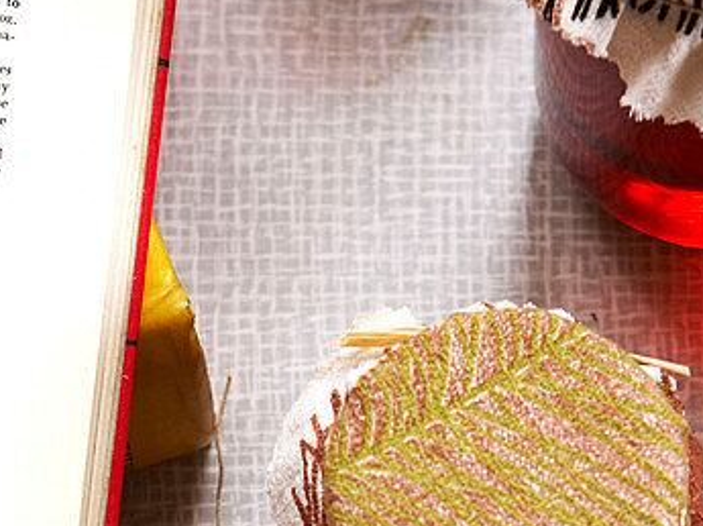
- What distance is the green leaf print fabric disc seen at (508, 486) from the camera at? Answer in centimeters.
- About 58.0 cm from the camera.
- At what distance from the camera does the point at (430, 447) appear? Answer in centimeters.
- I'd estimate 58.3 cm.
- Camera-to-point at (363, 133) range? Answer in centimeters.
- That's 71.2 cm.
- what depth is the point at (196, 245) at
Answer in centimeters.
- Close to 71.1 cm.
